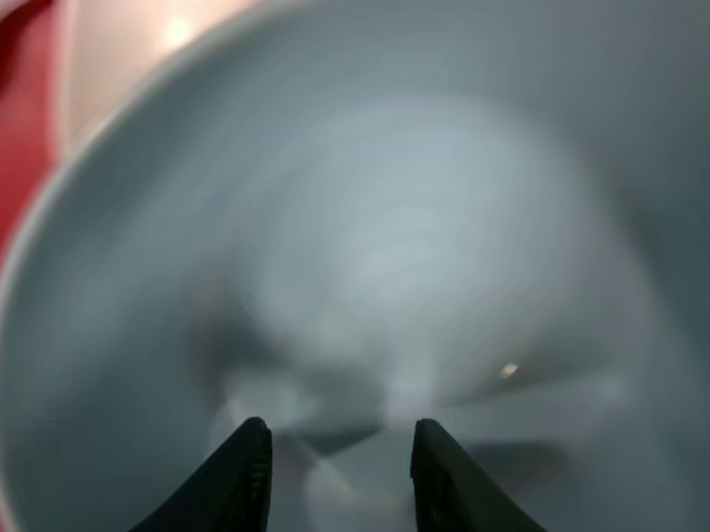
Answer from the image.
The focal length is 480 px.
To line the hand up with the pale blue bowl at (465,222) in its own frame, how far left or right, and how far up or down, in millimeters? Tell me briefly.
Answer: Go 26 mm right and 38 mm up.
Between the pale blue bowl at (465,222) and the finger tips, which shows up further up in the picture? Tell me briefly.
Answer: In the picture, the pale blue bowl at (465,222) appears further up.
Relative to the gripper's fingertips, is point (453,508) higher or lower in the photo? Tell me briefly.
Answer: In the photo, point (453,508) appears lower than the gripper's fingertips.
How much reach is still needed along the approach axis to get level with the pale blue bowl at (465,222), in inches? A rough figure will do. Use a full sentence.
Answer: The axial distance from the jaws to the pale blue bowl at (465,222) is 1 in.
